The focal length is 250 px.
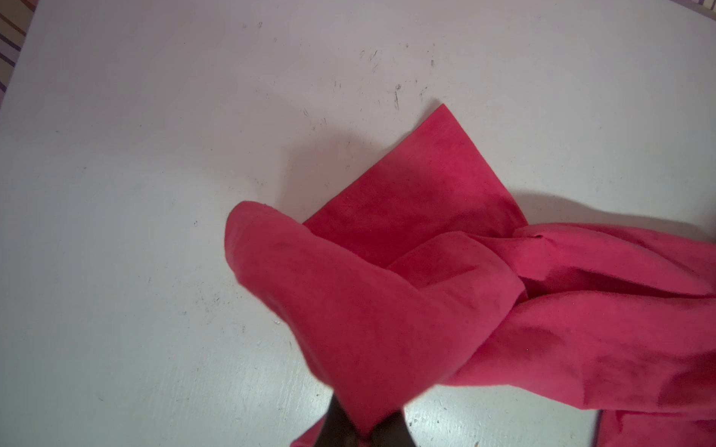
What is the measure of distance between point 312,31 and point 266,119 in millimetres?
90

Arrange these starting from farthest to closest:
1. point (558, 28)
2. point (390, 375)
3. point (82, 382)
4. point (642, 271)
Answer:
point (558, 28), point (642, 271), point (82, 382), point (390, 375)

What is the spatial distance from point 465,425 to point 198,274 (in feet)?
0.875

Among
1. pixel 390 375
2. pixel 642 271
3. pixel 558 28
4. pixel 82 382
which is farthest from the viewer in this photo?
pixel 558 28

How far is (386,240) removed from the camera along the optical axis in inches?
9.12

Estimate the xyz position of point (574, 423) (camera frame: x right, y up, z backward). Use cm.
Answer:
(21.0, -18.1, -24.5)

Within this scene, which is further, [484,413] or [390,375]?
[484,413]

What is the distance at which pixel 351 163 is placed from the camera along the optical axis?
233mm

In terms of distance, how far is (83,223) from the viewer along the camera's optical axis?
0.674 ft

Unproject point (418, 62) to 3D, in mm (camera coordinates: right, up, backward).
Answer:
(59, 147, -246)

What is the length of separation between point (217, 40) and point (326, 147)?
5.12 inches

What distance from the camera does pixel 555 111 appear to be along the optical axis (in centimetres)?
26.2

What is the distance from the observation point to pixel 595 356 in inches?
9.35

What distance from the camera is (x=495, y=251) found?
22.3 centimetres

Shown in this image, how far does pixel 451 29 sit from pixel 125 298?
0.371m

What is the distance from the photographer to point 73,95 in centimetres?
21.0

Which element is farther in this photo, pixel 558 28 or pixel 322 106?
pixel 558 28

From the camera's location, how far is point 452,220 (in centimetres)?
24.0

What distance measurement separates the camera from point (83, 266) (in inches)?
8.03

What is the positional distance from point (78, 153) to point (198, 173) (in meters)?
0.093

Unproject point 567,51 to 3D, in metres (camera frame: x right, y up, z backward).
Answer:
(0.226, 0.173, -0.268)

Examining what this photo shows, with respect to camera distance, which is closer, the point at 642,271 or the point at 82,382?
the point at 82,382

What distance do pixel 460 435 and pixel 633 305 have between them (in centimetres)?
19.0
